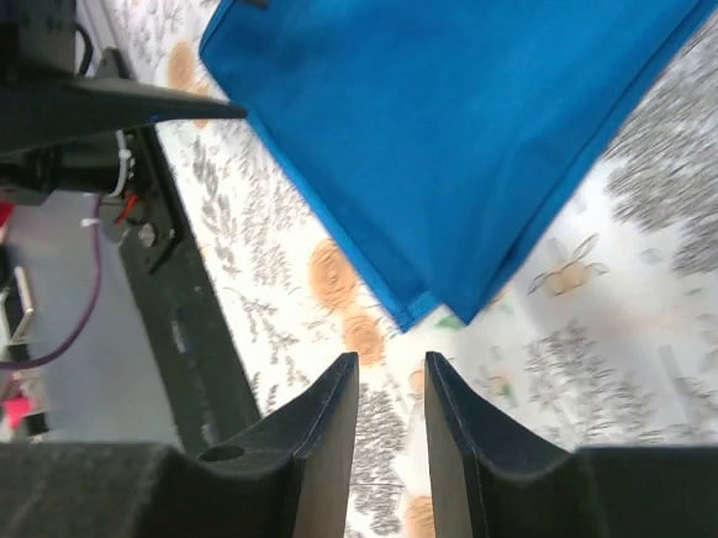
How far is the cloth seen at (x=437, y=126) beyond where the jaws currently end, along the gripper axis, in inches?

approx. 4.6 inches

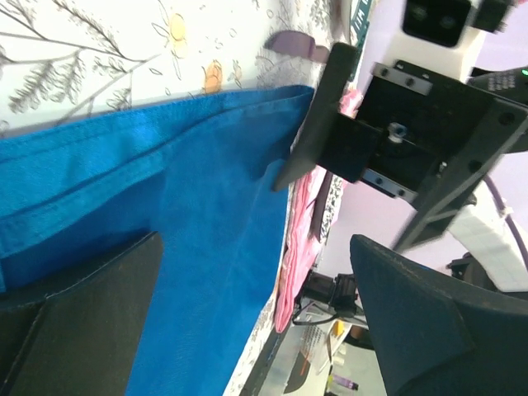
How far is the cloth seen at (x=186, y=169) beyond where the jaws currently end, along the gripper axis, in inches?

approx. 1.3 inches

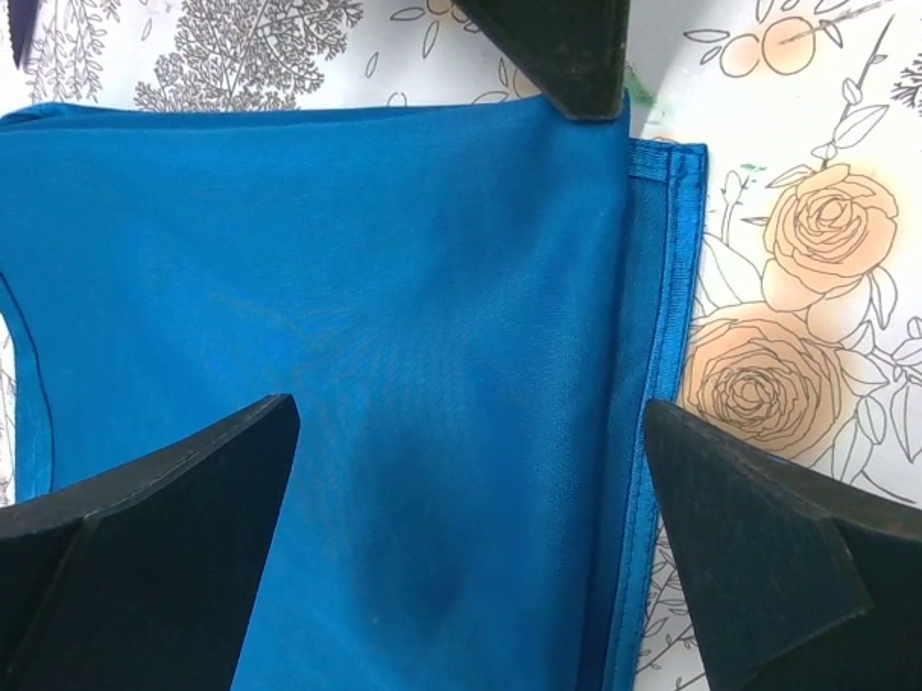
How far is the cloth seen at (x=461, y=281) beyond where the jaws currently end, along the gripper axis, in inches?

approx. 1.4 inches

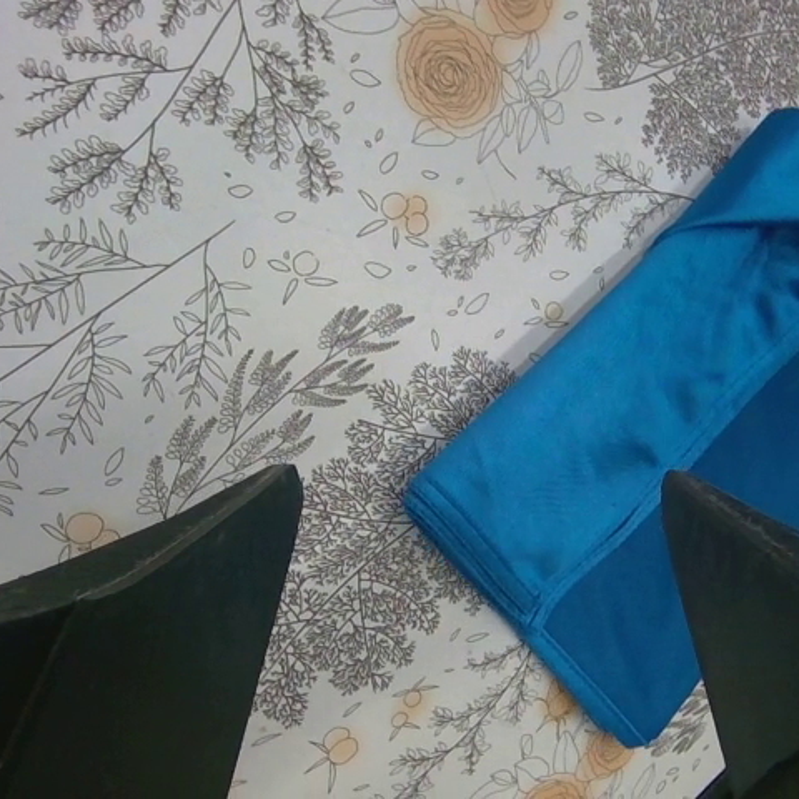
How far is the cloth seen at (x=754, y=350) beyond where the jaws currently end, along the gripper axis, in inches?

approx. 4.5 inches

